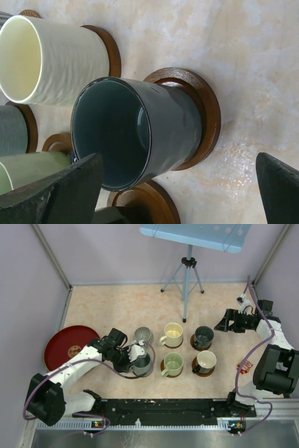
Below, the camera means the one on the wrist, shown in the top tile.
Is the brown coaster at (30, 127) within a radius of 600mm around the gripper fingertips? Reply YES or NO.
Answer:
YES
